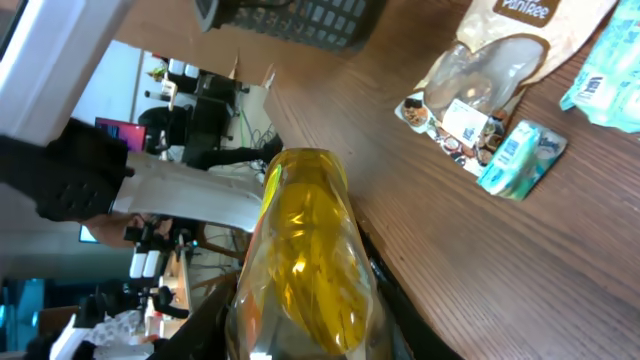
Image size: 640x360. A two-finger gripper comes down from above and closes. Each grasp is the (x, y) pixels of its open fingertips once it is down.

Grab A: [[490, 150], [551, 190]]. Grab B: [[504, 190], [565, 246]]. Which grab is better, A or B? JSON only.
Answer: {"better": "A", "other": "finger_hits_object"}

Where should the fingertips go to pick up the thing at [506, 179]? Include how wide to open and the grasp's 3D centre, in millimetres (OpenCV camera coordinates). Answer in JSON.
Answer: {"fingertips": [[502, 202], [536, 118]], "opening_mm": 89, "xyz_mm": [204, -17, 325]}

